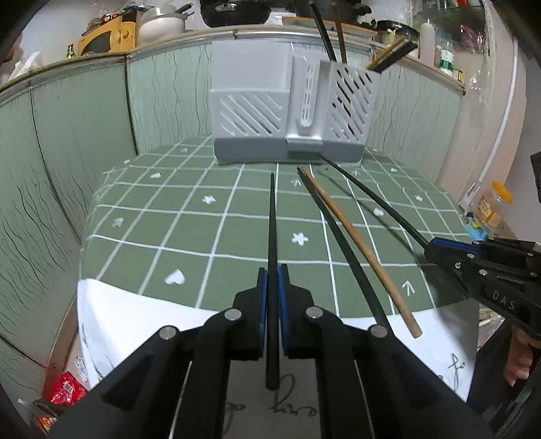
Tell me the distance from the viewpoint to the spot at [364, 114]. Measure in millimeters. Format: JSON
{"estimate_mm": 256}

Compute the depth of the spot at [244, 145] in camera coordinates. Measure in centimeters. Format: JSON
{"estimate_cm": 27.3}

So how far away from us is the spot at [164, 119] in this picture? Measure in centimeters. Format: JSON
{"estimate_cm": 64.5}

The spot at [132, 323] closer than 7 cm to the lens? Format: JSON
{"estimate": false}

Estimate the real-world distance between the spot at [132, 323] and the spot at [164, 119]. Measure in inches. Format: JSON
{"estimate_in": 30.5}

